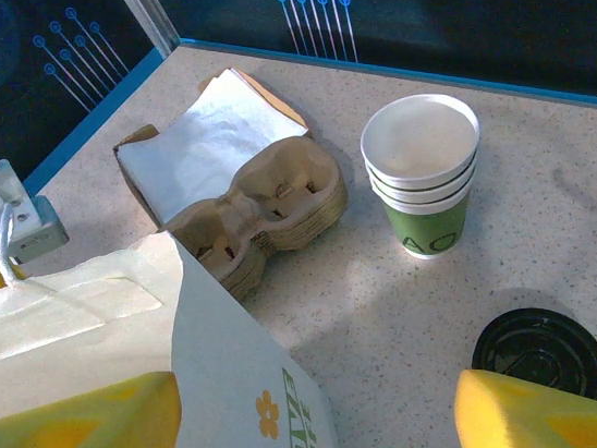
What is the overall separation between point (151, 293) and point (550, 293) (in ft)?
1.092

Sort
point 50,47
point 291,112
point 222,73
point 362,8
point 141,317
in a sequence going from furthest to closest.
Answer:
1. point 50,47
2. point 222,73
3. point 362,8
4. point 291,112
5. point 141,317

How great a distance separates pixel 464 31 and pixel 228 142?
0.320m

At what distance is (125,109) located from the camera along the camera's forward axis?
75.3 centimetres

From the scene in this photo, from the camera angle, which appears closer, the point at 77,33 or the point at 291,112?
the point at 291,112

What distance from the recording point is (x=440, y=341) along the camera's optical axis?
37.3 centimetres

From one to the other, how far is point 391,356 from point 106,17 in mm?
764

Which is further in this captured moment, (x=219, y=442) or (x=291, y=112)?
(x=291, y=112)

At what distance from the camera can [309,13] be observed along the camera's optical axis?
62.3 centimetres

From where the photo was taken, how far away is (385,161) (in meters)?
0.330

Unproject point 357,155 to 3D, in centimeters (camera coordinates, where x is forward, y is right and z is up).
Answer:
(52.5, 7.3, 8.4)

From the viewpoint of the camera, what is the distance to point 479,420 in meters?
0.079

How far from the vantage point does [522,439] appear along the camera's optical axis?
63mm

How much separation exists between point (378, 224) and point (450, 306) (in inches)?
4.68

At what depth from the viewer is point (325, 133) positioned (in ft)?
1.849

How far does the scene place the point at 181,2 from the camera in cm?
77.4

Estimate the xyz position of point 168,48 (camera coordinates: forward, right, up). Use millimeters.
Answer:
(856, -257, 347)

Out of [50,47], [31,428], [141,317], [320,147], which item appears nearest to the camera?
[31,428]

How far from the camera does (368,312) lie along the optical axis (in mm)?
409

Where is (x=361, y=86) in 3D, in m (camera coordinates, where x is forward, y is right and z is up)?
(0.595, 0.087, 0.191)

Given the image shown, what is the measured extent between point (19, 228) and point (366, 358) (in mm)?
298

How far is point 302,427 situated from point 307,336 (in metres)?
0.159

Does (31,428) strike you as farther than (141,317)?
No
